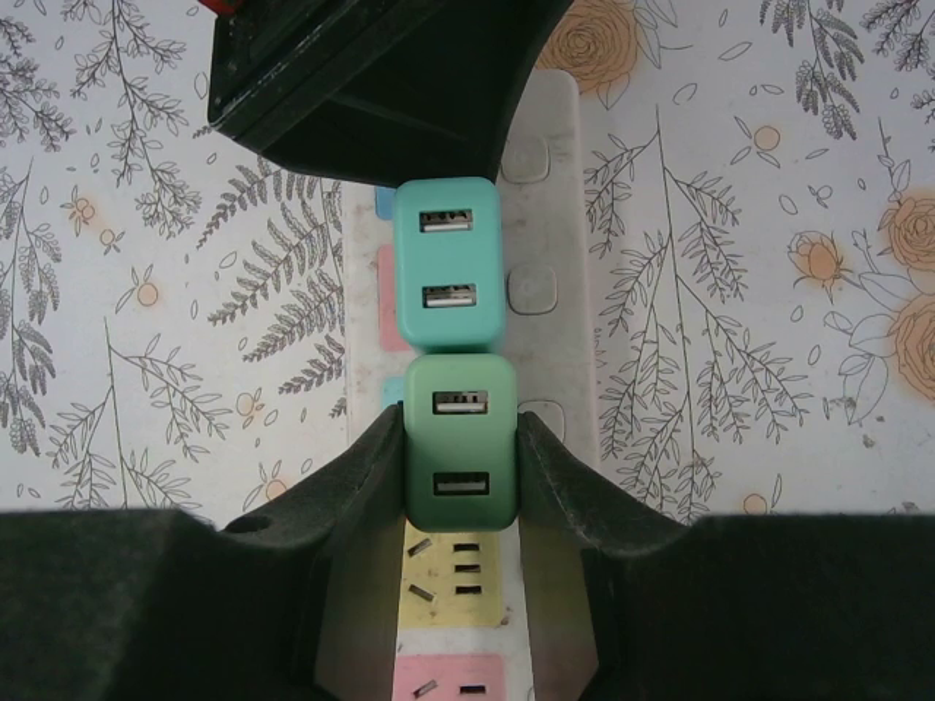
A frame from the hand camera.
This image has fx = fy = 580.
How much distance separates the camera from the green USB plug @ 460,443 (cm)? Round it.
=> It's about 13cm away.
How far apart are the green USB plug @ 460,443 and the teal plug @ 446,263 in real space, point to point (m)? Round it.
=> About 0.04m.
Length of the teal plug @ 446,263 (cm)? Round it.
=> It measures roughly 4cm.
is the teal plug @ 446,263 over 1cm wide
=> yes
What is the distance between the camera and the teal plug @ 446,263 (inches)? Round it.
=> The teal plug @ 446,263 sits about 5in away.
